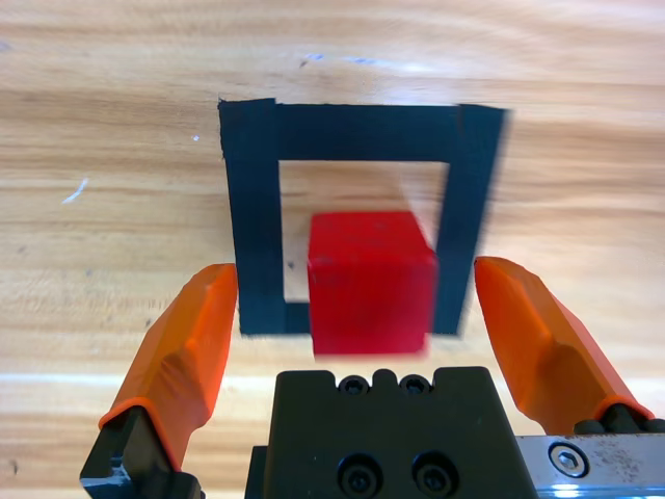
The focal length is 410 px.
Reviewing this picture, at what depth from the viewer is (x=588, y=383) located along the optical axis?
3.38 inches

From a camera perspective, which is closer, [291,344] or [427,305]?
[427,305]

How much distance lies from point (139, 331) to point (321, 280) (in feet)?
0.35

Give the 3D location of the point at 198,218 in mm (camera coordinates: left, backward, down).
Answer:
(53, -162, -13)

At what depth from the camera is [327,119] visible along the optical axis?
14.5 centimetres

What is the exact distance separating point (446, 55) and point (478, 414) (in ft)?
0.38

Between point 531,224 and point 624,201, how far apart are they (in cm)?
3.7

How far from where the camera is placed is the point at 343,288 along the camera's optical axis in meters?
0.13

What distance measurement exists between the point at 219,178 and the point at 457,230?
0.10m

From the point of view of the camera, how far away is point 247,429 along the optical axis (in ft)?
0.72

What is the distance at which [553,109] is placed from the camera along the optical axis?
5.66 inches

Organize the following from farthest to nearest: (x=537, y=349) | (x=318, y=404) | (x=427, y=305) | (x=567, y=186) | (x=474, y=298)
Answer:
(x=474, y=298), (x=567, y=186), (x=427, y=305), (x=537, y=349), (x=318, y=404)

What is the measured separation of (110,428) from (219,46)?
116mm

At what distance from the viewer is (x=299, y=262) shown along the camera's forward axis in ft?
0.56

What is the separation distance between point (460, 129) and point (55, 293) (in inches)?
7.17

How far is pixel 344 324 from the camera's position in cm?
13.6

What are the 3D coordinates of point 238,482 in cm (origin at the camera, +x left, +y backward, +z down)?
(5.5, -24.1, 13.7)

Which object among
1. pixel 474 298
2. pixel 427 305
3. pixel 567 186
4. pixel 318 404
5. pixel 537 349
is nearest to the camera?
pixel 318 404

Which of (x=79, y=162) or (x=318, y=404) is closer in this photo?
(x=318, y=404)

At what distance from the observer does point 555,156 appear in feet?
0.50

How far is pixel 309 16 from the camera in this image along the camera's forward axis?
130 mm

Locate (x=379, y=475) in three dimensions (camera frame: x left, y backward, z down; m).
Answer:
(-0.007, -0.063, 0.035)

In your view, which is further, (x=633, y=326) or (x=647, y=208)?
(x=633, y=326)
